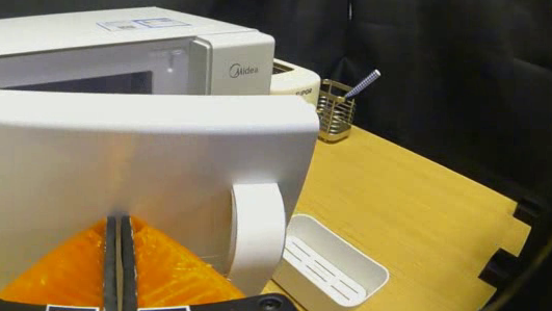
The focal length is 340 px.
- Report the depth value at point 107,112.
a. 17.8cm b. 11.8cm
- b
- Distance of point 320,232 from the lens?
a. 36.1cm b. 8.7cm c. 73.8cm d. 17.7cm
- a
- Find the distance between point 267,307 and the camera.
a. 4.5cm b. 8.9cm c. 17.9cm d. 2.2cm
- b
- Camera-to-point 107,195 range?
a. 25.7cm b. 13.5cm
- b
- Checking: how far is point 177,181 from my camera right now?
a. 1.4cm b. 3.0cm c. 6.5cm d. 14.2cm
- d
- the depth at point 210,231?
a. 16.9cm b. 9.4cm
- a
- How far is point 107,112 away from point 177,181?
a. 7.3cm b. 4.6cm c. 11.5cm
- b
- What distance is point 264,247 from the camera at?
a. 6.8cm b. 67.9cm c. 14.6cm d. 31.5cm
- c
